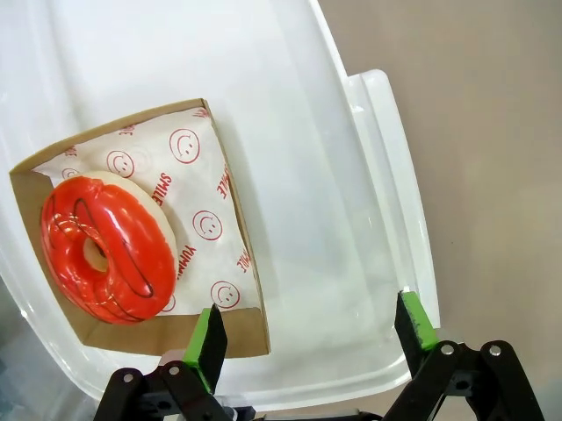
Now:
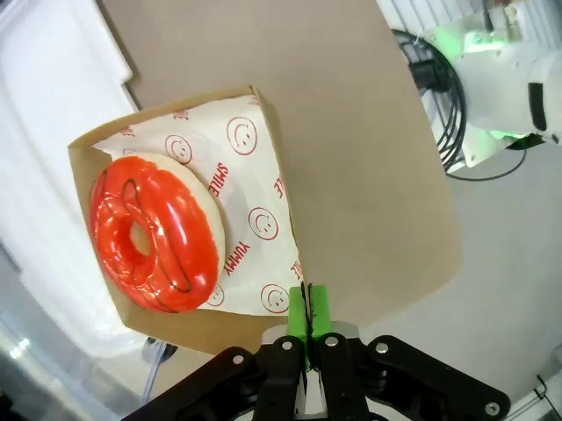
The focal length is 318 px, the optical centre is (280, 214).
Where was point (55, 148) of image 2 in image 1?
[88, 19]
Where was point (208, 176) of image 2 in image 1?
moved
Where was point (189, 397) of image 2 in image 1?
on the gripper
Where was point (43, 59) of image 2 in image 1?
out of view
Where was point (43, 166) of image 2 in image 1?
[58, 53]
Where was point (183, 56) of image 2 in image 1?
out of view
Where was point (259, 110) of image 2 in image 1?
moved
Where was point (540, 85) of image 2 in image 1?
out of view
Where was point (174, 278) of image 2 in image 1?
moved
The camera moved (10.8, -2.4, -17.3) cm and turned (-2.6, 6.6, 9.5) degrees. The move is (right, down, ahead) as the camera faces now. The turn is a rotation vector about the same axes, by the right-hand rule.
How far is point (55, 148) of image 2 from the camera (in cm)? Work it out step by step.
Same point in image 1: (88, 19)
Lens distortion: too large to triangulate
Depth by eye ~ 28.9 cm
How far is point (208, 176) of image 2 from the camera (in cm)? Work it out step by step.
Same point in image 1: it moved, so can't triangulate
Depth by eye ~ 15.0 cm
